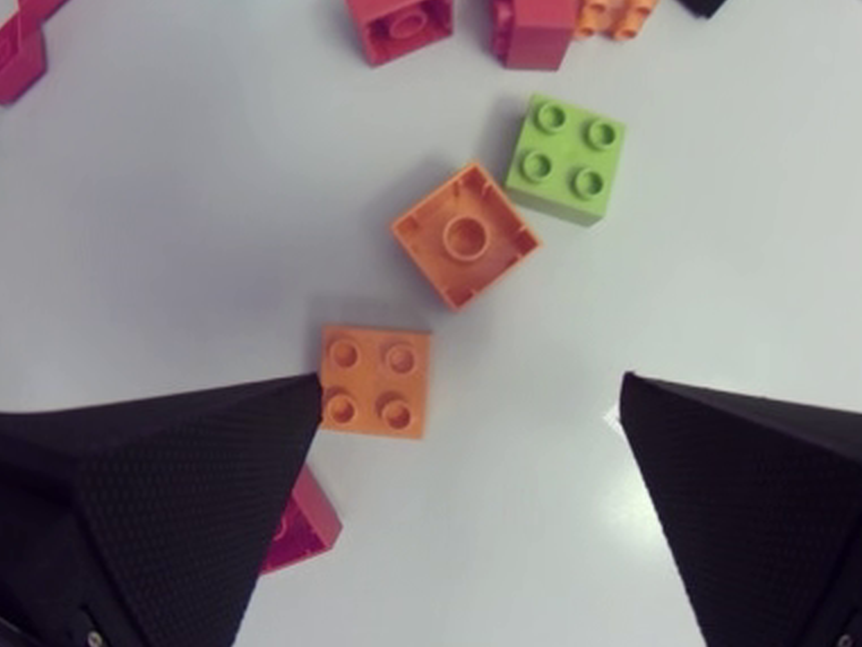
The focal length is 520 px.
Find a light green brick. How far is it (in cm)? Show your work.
Position in the image: (564, 159)
Endpoints: (514, 145), (617, 174)
Size in the image = sqrt((617 - 514)^2 + (174 - 145)^2) = 107 px
Physical size: about 3.2 cm
Distance from the camera = focal length * physical size / size in the image = 520 * 3.2 / 107 = 15.6 cm
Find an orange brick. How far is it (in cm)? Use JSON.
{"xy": [376, 381], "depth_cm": 14.2}
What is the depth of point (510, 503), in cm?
15.8
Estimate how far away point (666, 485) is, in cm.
8.5
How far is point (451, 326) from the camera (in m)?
0.163
